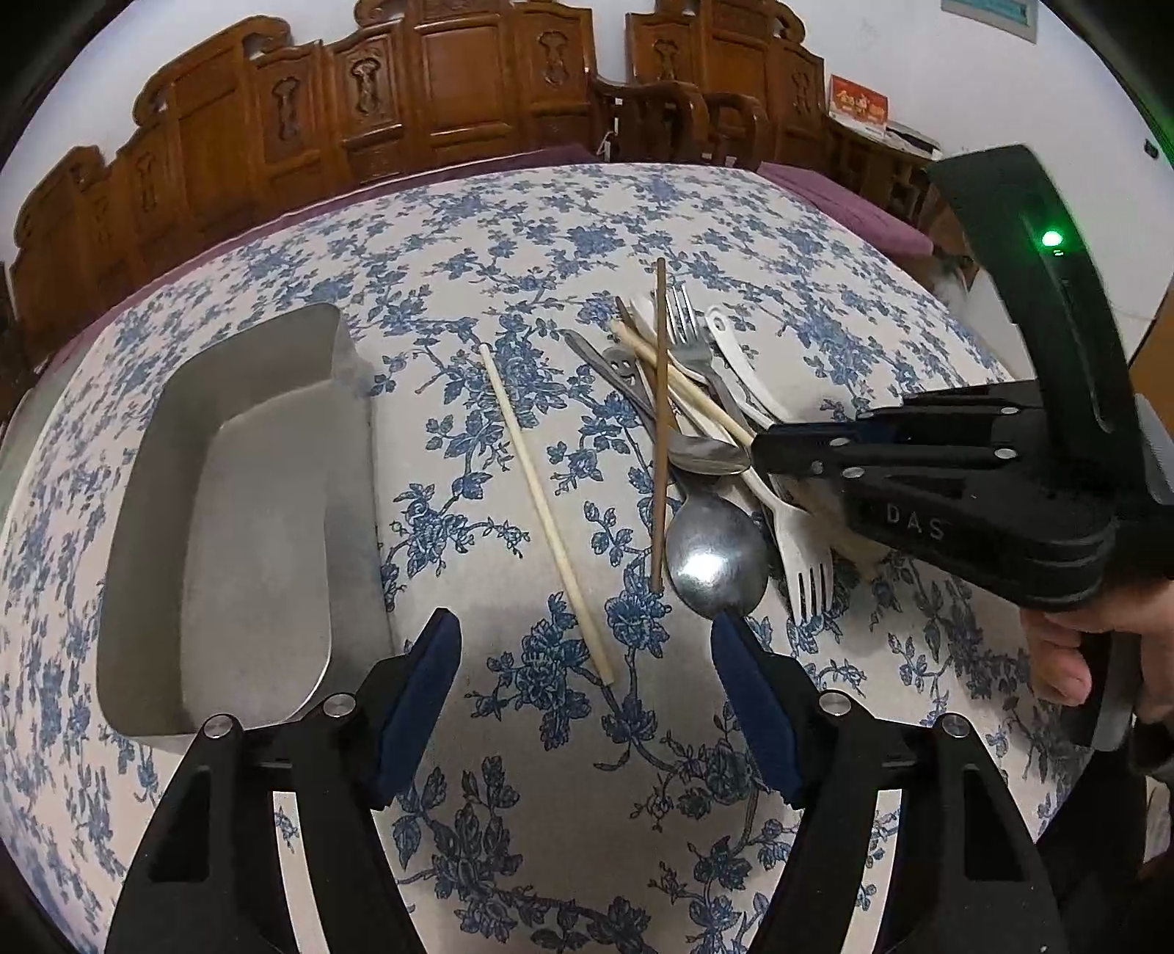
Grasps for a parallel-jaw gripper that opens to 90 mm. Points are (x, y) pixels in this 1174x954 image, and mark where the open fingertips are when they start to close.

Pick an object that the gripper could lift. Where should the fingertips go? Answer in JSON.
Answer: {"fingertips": [[694, 338], [741, 332]]}

